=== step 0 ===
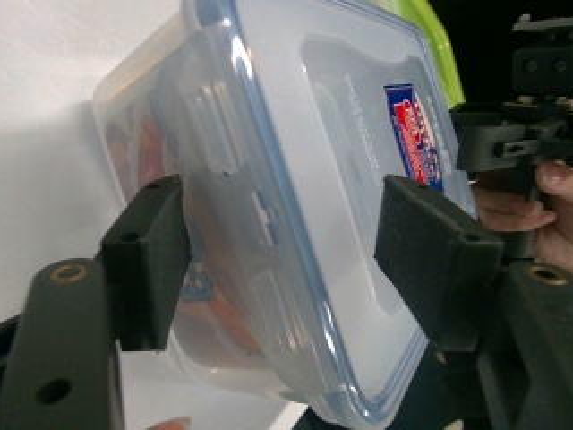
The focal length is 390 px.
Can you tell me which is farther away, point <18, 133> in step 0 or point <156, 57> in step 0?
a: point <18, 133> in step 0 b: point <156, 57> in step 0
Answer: a
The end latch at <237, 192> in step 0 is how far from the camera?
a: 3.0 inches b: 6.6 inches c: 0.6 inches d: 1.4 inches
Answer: a
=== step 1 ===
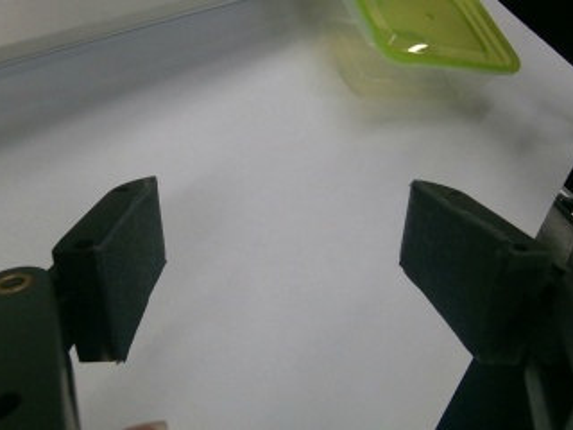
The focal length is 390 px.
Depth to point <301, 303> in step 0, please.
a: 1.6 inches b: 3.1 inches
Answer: b
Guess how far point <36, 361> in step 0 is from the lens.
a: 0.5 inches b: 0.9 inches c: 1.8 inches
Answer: c
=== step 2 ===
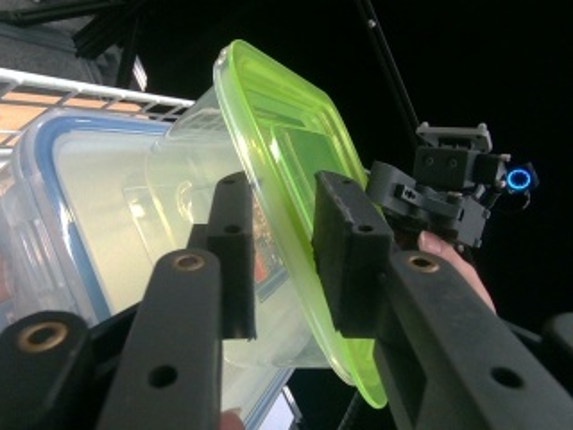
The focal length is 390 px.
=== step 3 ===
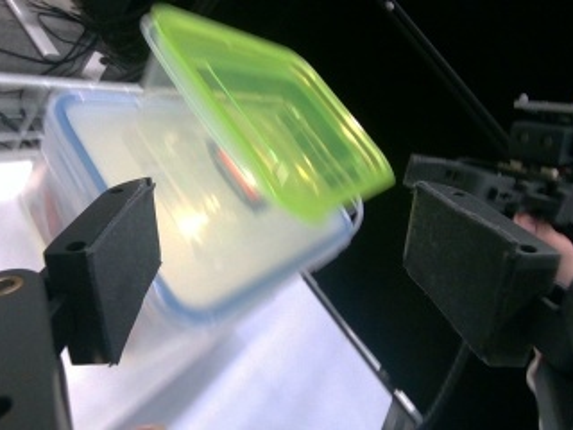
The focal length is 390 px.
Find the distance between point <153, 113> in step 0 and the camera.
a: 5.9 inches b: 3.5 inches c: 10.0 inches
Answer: b
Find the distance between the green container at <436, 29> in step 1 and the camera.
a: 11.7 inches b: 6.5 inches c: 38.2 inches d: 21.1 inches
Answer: a
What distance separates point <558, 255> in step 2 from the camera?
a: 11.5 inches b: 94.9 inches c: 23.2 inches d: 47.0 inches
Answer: d
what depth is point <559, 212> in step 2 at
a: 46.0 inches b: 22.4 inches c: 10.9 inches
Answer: a
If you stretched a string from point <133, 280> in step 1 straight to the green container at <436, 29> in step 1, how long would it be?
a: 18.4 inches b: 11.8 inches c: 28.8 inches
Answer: b
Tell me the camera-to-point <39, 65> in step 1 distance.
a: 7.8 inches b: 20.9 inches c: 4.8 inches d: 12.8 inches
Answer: a
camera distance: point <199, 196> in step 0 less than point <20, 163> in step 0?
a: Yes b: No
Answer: a
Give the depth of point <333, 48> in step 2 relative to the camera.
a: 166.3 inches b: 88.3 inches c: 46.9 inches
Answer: c
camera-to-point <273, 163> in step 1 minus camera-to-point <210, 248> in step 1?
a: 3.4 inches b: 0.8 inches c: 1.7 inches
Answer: c
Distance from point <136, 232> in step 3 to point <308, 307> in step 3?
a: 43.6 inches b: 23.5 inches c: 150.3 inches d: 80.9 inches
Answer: b
